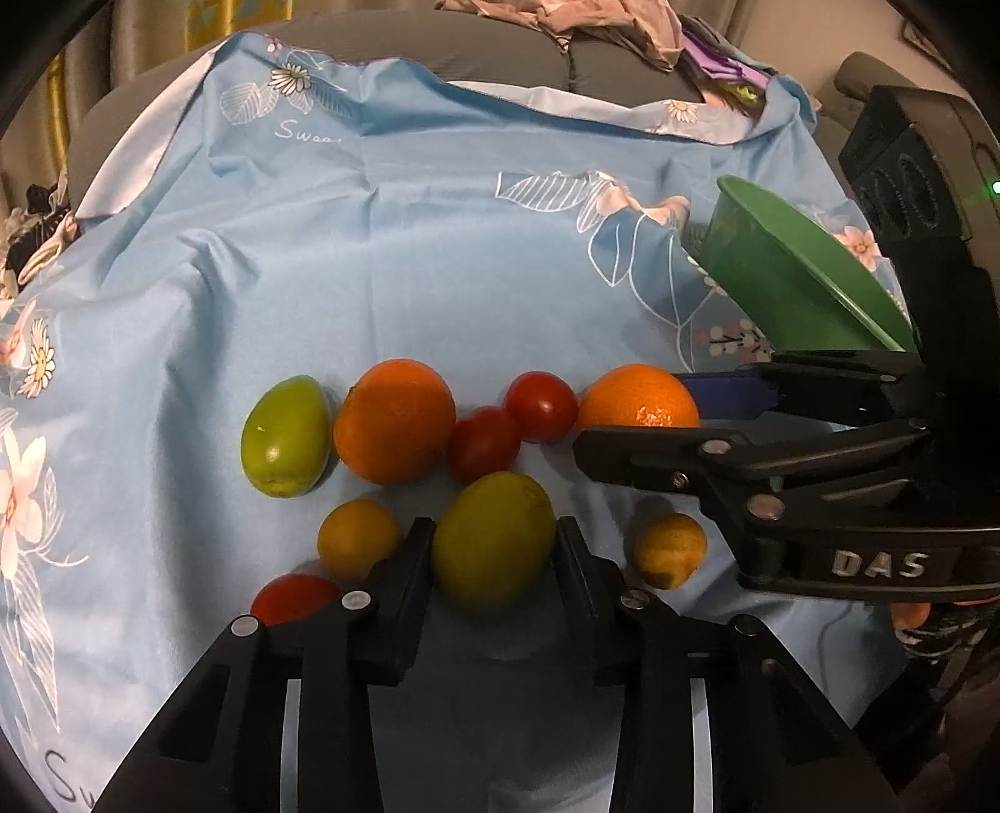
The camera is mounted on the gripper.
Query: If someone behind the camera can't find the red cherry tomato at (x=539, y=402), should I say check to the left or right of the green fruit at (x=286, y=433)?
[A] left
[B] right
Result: [B]
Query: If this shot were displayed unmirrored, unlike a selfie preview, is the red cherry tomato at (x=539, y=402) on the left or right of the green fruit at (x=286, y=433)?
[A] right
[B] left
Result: [A]
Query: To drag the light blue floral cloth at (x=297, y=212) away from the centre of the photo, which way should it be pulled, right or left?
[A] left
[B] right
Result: [A]
